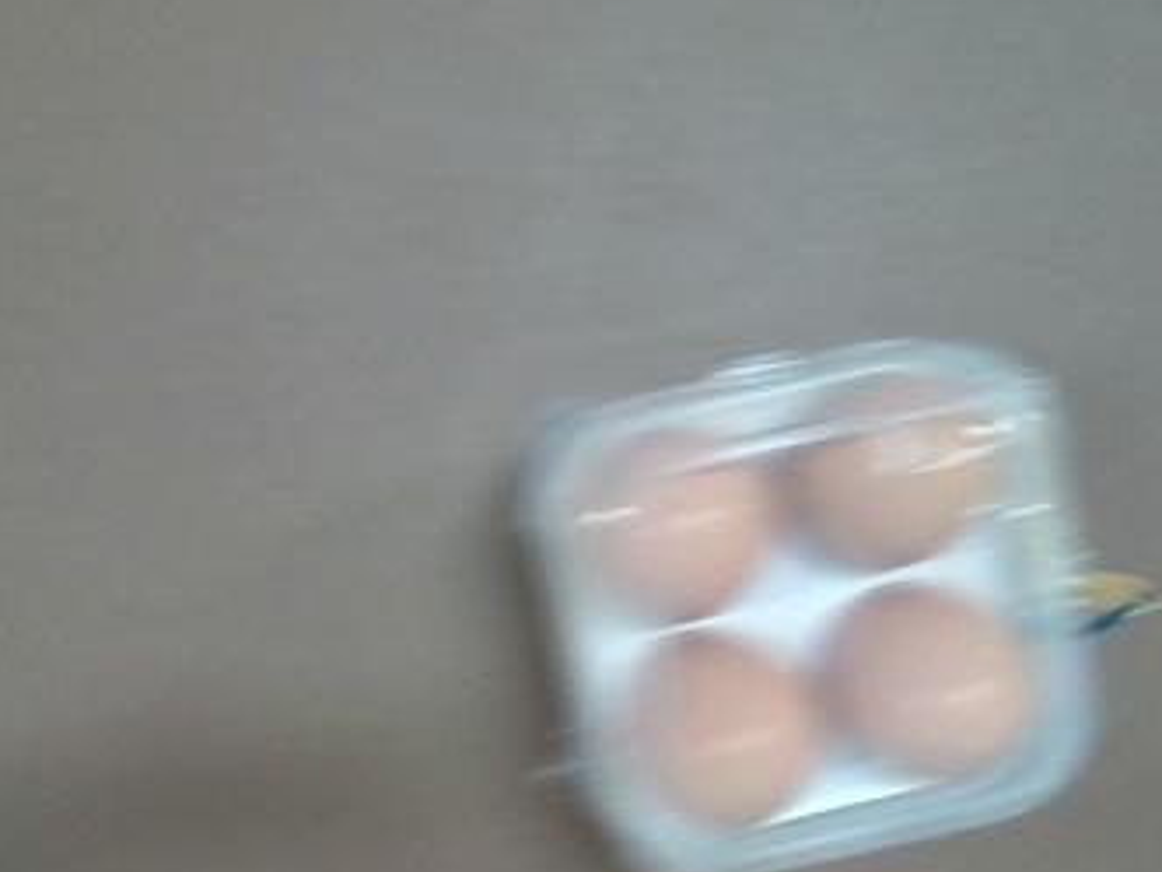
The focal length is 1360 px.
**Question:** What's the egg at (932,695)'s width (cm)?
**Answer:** Best guess: 4.3 centimeters.

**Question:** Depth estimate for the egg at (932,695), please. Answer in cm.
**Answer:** Maybe 26.9 centimeters.

